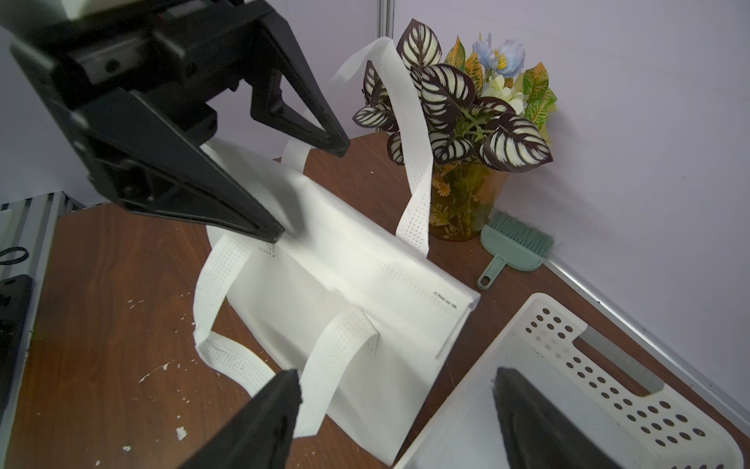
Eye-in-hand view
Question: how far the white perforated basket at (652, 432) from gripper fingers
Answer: 0.384 m

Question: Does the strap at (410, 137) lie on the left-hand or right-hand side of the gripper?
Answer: right

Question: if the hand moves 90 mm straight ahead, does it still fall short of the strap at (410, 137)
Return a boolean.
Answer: true

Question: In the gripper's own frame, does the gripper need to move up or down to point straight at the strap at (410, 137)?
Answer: up

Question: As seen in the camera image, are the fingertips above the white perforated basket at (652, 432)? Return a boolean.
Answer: true

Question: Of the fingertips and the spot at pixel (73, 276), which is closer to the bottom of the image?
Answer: the fingertips

